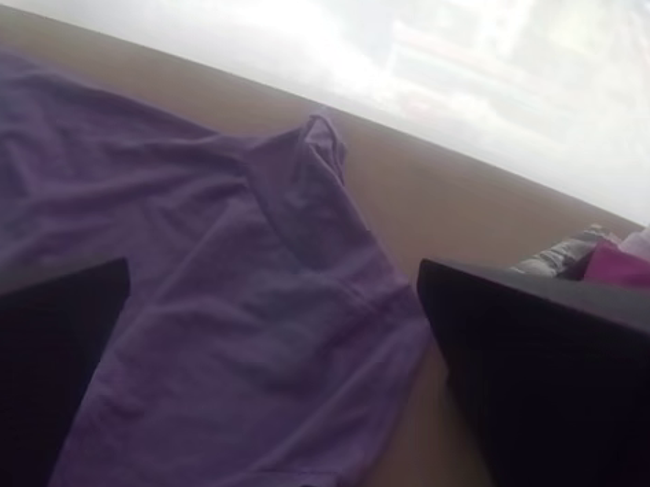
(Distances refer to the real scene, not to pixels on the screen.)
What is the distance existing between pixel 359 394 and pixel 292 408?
45 millimetres

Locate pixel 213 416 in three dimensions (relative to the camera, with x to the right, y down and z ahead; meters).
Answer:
(-0.068, 0.114, 0.286)

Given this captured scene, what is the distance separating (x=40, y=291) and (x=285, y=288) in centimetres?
27.1

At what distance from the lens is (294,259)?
0.351 m

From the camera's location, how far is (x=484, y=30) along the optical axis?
1.716ft

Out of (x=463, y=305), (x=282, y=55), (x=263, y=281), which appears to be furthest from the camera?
(x=282, y=55)

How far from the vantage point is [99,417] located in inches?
10.51

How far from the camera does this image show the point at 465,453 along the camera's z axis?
0.964 feet

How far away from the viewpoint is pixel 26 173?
0.346 m

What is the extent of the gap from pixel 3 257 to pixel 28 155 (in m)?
0.105

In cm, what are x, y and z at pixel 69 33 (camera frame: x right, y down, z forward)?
(-29.3, -23.2, 44.4)

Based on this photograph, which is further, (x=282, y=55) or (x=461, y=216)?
(x=282, y=55)

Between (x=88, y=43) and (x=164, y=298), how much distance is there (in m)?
0.321

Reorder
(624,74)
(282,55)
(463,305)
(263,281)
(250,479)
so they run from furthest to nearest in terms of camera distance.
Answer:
(282,55), (624,74), (263,281), (250,479), (463,305)

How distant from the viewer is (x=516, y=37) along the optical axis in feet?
1.687

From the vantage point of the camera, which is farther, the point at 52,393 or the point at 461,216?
the point at 461,216

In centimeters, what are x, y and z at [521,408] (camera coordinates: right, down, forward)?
(3.4, 3.0, 7.4)

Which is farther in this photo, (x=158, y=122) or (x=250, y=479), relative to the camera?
(x=158, y=122)

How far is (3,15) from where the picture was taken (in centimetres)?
44.8

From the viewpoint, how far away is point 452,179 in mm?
410

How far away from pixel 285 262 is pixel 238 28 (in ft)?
1.510

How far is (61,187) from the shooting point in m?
0.347

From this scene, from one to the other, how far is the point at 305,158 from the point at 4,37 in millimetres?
400
